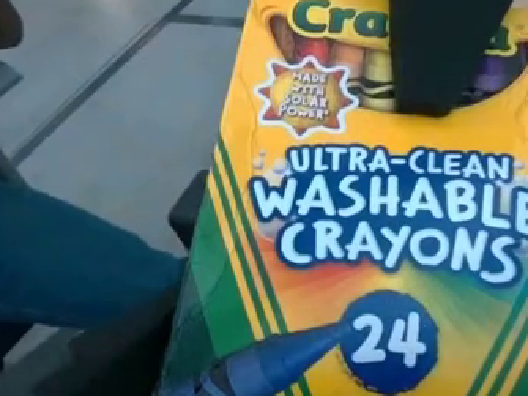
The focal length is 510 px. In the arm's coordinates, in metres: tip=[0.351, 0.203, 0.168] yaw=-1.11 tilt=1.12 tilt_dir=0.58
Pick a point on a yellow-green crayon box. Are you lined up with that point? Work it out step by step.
Yellow-green crayon box: at (382, 308)
Spot straight below the gripper: (362, 295)
Offset right in the image ≈ 0.006 m
Offset up in the image ≈ -0.015 m
Image right, in the arm's axes = (cos(yaw), sin(yaw)) = (cos(-1.11), sin(-1.11)) = (0.445, -0.896)
Image up, in the arm's axes = (-sin(yaw), cos(yaw)) = (0.896, 0.445)
Move = offset right · image right + offset up · image up = 0.006 · (0.445, -0.896) + (-0.015) · (0.896, 0.445) = (-0.011, -0.012) m
Target = tip + move = (0.351, 0.203) + (-0.011, -0.012) = (0.340, 0.191) m
Length of the move = √((-0.011)² + (-0.012)²) = 0.016 m
Lined up (within 0.02 m)? 0.016 < 0.02, so yes
